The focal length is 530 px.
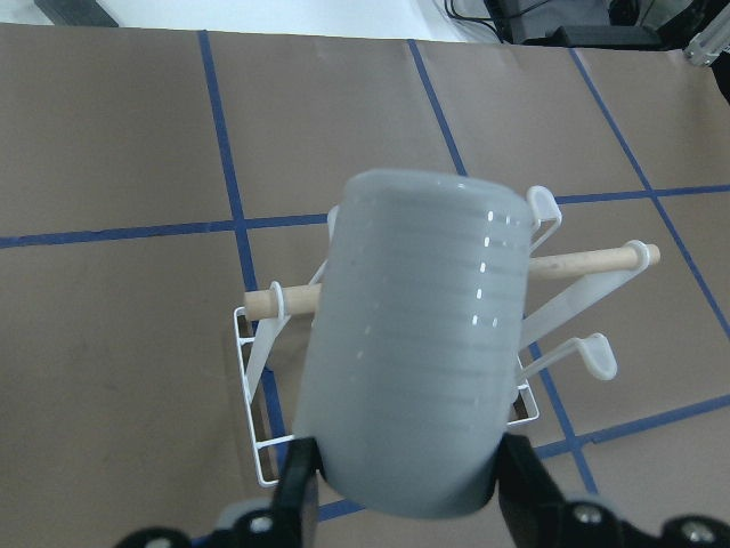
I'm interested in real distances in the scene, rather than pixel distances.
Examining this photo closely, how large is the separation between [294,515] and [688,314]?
560 millimetres

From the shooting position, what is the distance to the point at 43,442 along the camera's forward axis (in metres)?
0.35

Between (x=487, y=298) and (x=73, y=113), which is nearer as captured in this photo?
(x=487, y=298)

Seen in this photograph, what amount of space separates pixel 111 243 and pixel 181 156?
0.344 ft

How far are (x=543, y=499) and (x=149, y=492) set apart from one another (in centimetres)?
31.0

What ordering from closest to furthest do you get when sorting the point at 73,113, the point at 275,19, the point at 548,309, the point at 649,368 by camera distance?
1. the point at 548,309
2. the point at 73,113
3. the point at 649,368
4. the point at 275,19

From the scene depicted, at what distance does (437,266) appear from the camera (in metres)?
0.13

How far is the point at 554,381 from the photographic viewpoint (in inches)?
18.58

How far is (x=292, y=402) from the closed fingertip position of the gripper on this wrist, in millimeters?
255

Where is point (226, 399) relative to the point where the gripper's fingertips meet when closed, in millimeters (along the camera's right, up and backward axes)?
(-116, -34, -231)

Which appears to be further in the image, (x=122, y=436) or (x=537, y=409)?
(x=537, y=409)

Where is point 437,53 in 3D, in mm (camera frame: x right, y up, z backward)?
(84, 266, -640)

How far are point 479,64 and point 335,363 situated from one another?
0.60 metres

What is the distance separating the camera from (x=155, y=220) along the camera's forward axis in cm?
44.3

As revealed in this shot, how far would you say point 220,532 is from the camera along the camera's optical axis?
4.30 inches

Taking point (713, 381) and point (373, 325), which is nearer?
point (373, 325)

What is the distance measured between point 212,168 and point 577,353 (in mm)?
375

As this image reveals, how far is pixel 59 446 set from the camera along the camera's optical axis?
0.35m

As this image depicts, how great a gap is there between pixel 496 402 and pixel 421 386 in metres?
0.02

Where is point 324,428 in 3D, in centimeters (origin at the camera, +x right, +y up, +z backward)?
(-1.1, -4.1, -14.1)

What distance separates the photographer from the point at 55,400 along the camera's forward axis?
362mm

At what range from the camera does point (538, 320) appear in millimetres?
404

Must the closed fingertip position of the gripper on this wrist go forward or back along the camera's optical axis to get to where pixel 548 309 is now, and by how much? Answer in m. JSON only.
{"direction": "forward", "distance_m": 0.232}

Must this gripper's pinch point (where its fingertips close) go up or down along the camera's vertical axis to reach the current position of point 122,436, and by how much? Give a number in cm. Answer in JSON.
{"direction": "down", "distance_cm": 5.3}

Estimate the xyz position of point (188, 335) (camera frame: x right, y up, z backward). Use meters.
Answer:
(-0.137, -0.047, -0.406)

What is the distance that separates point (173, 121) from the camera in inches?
19.44

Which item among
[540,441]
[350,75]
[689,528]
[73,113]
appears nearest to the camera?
[689,528]
